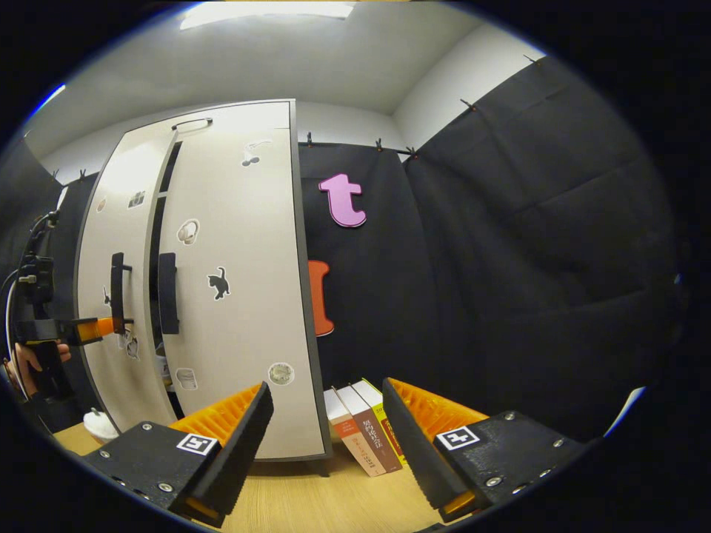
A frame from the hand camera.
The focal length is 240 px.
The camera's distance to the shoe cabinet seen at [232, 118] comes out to 33.3 centimetres.
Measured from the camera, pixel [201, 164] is 27.7 centimetres away.
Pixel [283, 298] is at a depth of 26.7 centimetres.
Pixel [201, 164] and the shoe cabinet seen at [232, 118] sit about 16.6 centimetres from each other.
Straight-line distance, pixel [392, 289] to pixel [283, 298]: 67.1 centimetres.
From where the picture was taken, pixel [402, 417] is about 9.6 centimetres away.
